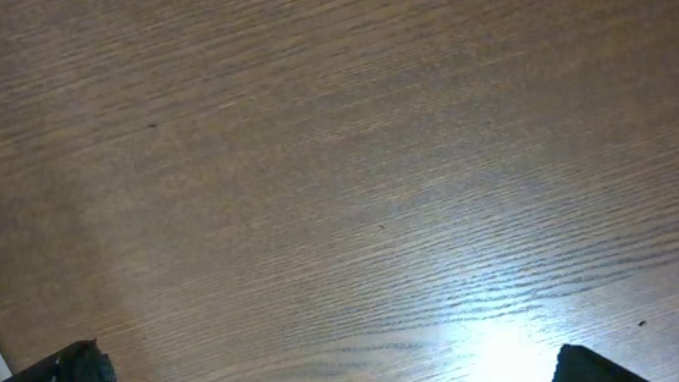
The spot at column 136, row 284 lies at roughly 26 centimeters from the camera.
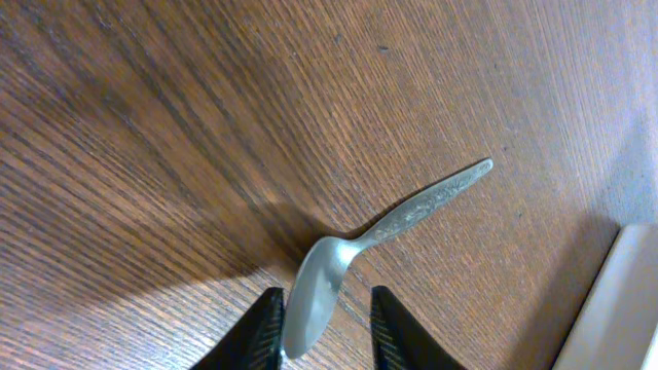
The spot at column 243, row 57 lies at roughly 9 centimeters from the camera.
